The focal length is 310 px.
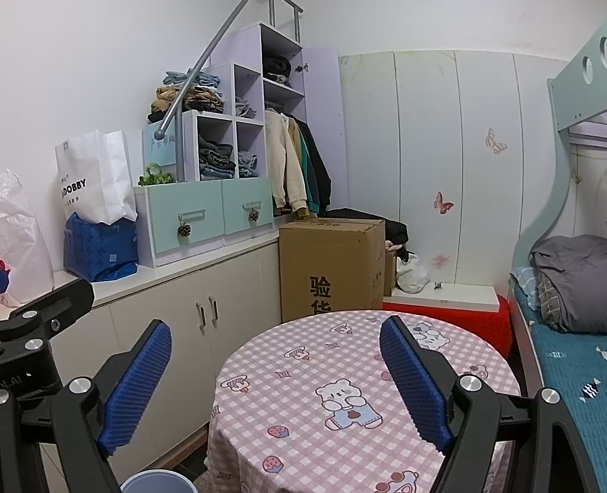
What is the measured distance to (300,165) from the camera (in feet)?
5.45

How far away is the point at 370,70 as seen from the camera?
1.79 meters

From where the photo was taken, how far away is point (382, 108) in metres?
1.82

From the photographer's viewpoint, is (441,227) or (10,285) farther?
(441,227)

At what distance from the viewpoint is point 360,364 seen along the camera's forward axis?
57.9cm

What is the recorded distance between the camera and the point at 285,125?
1646 millimetres

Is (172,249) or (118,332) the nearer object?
(118,332)

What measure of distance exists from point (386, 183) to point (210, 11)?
1.63m

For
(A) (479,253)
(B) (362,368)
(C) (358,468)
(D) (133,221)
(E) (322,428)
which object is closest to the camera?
(C) (358,468)

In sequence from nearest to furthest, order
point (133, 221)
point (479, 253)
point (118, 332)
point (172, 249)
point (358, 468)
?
point (358, 468) → point (118, 332) → point (133, 221) → point (172, 249) → point (479, 253)

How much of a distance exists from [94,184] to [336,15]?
1982mm

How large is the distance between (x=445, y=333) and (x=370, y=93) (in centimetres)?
167.1

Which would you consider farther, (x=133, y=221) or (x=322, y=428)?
(x=133, y=221)

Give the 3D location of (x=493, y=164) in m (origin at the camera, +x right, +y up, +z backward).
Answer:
(1.161, 0.478, -1.584)

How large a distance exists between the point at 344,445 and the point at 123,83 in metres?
1.58

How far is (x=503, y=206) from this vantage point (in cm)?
160.9

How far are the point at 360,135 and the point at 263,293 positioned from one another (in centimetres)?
118.6

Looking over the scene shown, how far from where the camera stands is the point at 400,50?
1.67m

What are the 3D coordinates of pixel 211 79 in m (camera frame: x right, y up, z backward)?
(-0.422, 0.793, -1.281)

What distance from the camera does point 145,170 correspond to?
4.134 feet

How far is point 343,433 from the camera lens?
1.306ft

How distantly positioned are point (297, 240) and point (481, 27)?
1.82 metres

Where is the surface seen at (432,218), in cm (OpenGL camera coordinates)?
(81.1, 17.1, -183.0)
